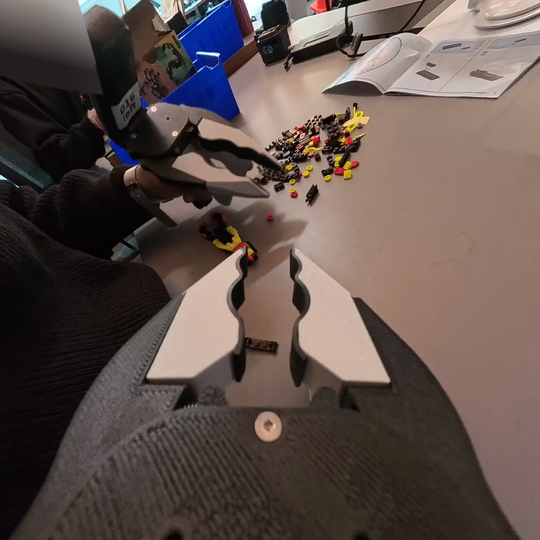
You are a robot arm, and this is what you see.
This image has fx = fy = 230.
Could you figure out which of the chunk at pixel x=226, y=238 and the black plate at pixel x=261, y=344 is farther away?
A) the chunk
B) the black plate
A) the chunk
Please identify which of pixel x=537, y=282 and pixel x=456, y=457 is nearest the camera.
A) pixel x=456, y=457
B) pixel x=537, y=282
A) pixel x=456, y=457
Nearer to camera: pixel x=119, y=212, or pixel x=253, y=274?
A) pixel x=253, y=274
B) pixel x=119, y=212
A) pixel x=253, y=274
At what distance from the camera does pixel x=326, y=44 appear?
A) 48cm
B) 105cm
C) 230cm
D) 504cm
A) 48cm
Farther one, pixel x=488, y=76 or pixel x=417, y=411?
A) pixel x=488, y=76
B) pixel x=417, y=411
A) pixel x=488, y=76
